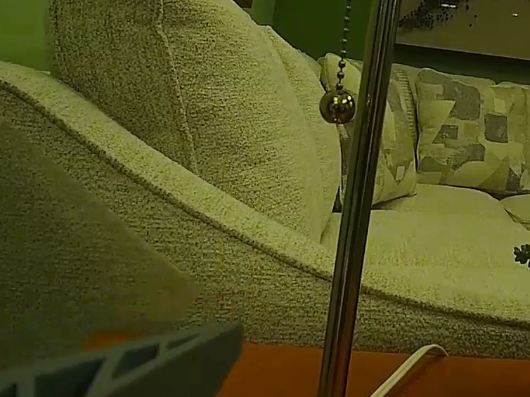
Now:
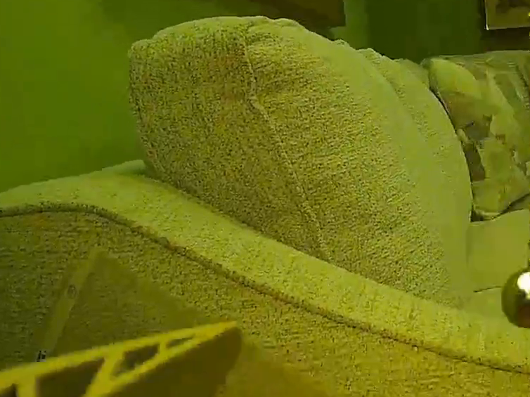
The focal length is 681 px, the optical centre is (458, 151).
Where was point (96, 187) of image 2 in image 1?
[9, 71]
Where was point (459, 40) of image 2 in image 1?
[360, 46]
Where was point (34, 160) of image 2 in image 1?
out of view
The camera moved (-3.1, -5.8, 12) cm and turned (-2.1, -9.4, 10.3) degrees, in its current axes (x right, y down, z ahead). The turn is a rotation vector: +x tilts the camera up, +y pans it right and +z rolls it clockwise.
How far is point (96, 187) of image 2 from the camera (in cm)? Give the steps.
Match in image 1: (9, 71)
Lens distortion: too large to triangulate
Estimated depth ≈ 50.9 cm
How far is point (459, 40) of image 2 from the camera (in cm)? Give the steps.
Match in image 1: (360, 46)
Lens distortion: small
Corrected for the turn = (360, 46) rotated by (2.1, 9.4, -10.3) degrees = (452, 31)
Disparity in y = 31 − 40 = -9 px, too small to triangulate
Estimated depth ≈ 283.7 cm
